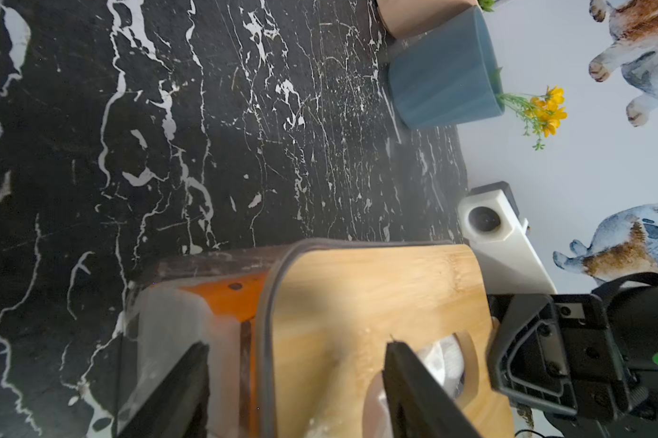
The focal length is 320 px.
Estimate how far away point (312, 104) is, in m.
0.304
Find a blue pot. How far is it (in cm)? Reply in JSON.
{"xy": [442, 74], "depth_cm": 39.2}
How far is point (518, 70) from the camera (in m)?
0.694
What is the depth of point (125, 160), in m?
0.166
